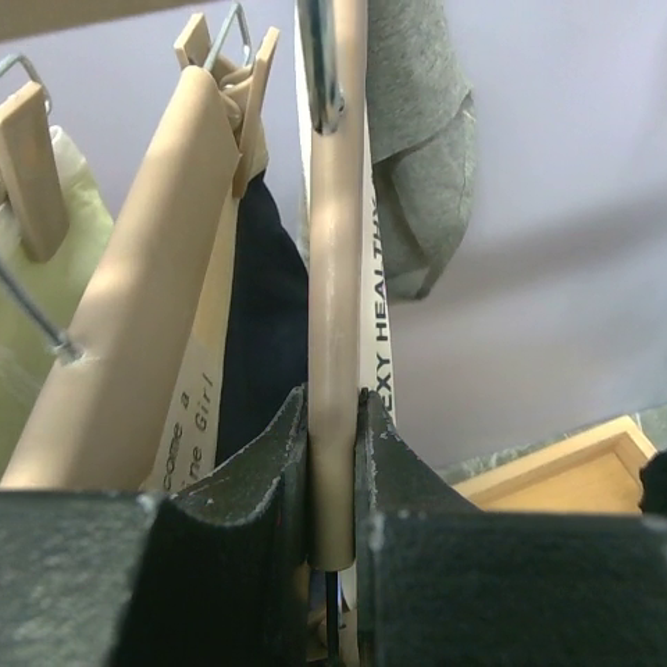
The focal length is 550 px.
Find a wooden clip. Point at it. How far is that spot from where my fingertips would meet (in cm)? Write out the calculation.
Where the fingertips would meet: pixel (341, 401), depth: about 14.9 cm
Wooden clip: pixel (18, 124), depth: about 14.2 cm
Ahead = object depth - fingertip depth = 14.2 - 14.9 = -0.7 cm
Right of the fingertips: about -8.5 cm
Down from the fingertips: about -7.4 cm
Straight-line distance = sqrt(ahead^2 + right^2 + down^2) = sqrt((-0.7)^2 + (-8.5)^2 + (-7.4)^2) = 11.3 cm
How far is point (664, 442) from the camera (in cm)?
60.9
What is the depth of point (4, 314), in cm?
16.0
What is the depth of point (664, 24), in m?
0.289
